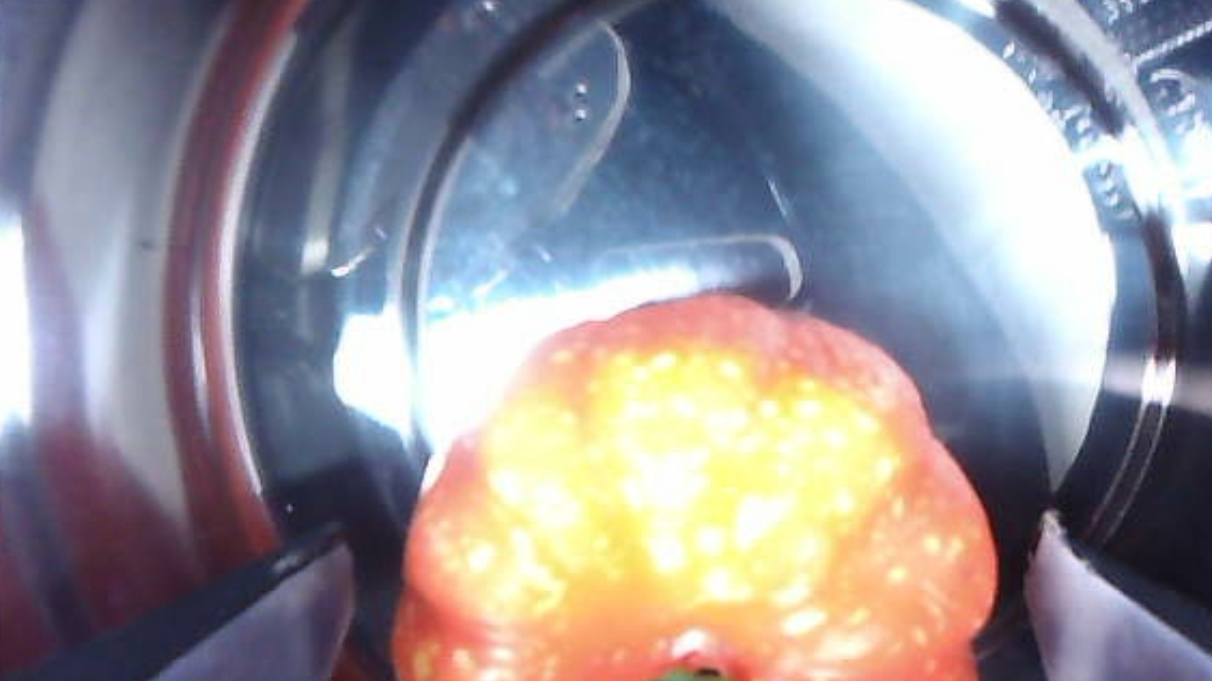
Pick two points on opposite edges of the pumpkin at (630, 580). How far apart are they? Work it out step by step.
True span ≈ 6.3 cm
Edges: (407, 548), (978, 630)
Apparent span = √((978 − 407)² + (630 − 548)²) = 577 px
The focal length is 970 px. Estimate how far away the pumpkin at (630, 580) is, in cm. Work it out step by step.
Depth = focal length × true span / apparent span = 970 × 6.3 / 577 = 10.6 cm
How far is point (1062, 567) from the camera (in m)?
0.112
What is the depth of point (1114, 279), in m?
0.148
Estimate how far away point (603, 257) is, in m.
0.148
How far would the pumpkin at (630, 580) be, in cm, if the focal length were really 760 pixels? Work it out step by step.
Depth = focal length × true span / apparent span = 760 × 6.3 / 577 = 8.3 cm
